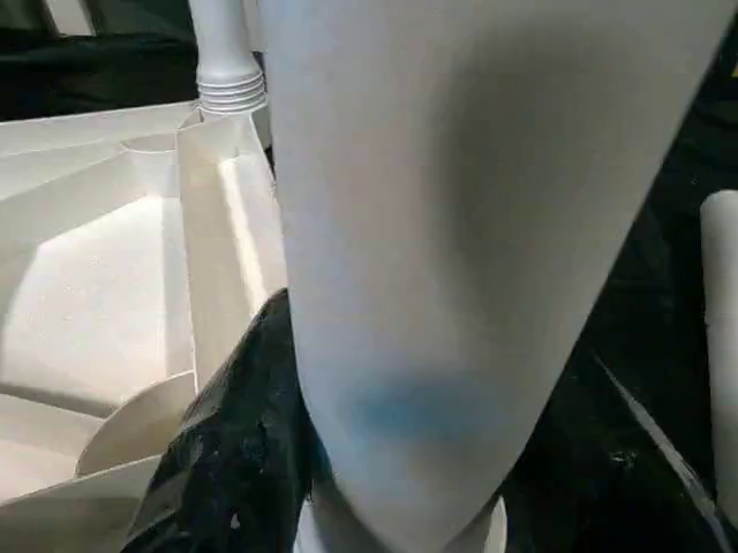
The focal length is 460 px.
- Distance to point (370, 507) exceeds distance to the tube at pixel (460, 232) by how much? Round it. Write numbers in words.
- Three centimetres
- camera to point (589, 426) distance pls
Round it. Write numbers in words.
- Six centimetres
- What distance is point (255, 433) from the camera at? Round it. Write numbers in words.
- Six centimetres
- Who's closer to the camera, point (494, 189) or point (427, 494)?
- Point (494, 189)
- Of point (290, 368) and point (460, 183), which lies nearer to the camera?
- Point (460, 183)
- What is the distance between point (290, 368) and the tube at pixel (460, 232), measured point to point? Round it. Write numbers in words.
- Four centimetres
